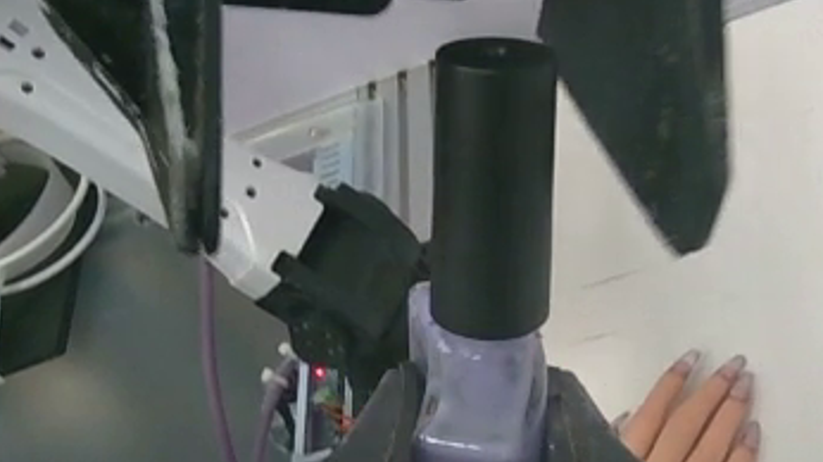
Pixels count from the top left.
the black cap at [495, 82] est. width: 0.5 inches.
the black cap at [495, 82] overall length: 1.4 inches.
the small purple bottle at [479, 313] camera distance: 4.4 inches.
